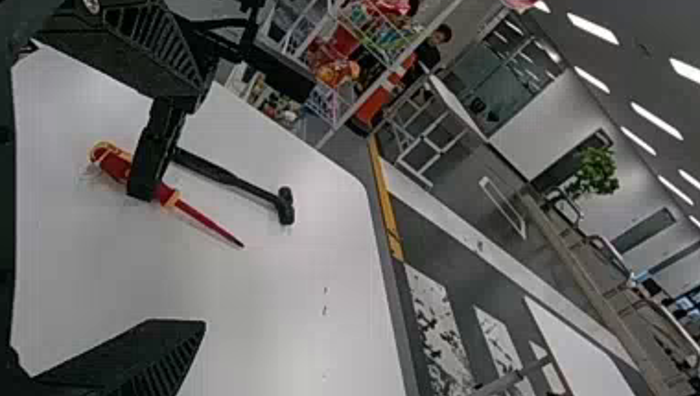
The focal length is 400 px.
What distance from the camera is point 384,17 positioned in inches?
46.77

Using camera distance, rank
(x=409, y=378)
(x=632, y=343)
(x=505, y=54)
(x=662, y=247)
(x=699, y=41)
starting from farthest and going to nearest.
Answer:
1. (x=662, y=247)
2. (x=505, y=54)
3. (x=632, y=343)
4. (x=699, y=41)
5. (x=409, y=378)

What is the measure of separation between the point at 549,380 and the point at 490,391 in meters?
1.930

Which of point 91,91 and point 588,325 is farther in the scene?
point 588,325

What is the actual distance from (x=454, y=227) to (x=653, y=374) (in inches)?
144.79

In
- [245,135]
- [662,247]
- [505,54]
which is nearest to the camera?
[245,135]

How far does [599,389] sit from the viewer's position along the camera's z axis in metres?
1.138

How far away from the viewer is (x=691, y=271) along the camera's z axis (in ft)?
23.696

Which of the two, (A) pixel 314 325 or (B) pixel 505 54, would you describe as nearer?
(A) pixel 314 325

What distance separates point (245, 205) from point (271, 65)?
0.245m

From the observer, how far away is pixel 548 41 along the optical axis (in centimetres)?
655.2

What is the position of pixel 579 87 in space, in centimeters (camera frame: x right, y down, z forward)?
(373.7, -180.4, 650.5)

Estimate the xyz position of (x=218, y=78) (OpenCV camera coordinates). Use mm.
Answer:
(-800, -727, 2435)

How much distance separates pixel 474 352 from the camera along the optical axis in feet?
7.801

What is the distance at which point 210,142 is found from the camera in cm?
62.8

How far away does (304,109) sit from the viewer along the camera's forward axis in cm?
153.8

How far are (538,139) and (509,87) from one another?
3.350 feet

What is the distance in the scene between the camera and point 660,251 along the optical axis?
7.230 meters

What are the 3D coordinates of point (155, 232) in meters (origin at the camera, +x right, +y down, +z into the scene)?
(-0.215, 0.039, 0.440)

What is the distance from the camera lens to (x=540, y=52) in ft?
21.146

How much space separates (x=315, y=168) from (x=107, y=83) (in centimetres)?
39.1

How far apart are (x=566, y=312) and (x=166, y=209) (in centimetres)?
499.8

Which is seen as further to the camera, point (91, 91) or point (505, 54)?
point (505, 54)
